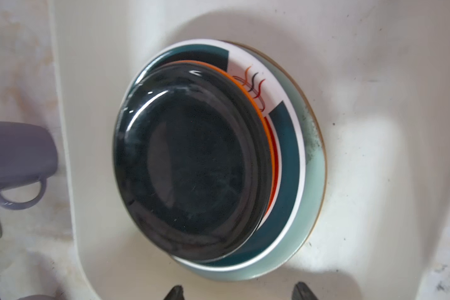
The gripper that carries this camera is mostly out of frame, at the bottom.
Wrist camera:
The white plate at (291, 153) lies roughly 93 mm from the fingertips.
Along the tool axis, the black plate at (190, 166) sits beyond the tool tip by 97 mm.
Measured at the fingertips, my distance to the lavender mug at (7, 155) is 345 mm.
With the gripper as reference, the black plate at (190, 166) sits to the left.
